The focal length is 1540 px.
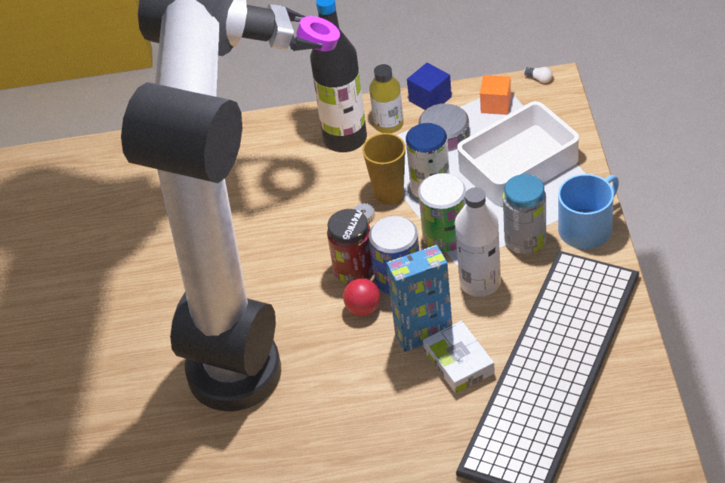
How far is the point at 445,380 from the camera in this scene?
2.27 m

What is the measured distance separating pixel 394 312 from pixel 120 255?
0.50 metres

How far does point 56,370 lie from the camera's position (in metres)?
2.35

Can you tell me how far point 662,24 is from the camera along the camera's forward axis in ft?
12.87

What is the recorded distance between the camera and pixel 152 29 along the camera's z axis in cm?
221.6

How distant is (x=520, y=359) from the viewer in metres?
2.26

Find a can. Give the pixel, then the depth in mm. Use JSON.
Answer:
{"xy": [448, 121], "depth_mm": 2576}

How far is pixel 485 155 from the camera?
8.400 ft

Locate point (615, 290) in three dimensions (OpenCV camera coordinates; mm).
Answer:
(383, 74, 2330)

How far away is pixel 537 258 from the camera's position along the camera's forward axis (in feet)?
7.90

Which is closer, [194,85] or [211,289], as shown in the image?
[194,85]

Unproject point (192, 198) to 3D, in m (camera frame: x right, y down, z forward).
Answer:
(-0.219, -0.055, 1.987)

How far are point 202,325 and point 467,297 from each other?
43.5 centimetres

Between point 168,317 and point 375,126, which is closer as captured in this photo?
point 168,317

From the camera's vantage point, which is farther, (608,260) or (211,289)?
(608,260)

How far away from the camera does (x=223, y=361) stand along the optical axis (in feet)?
7.19

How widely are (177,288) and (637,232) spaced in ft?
4.54

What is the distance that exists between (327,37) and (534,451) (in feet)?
2.24
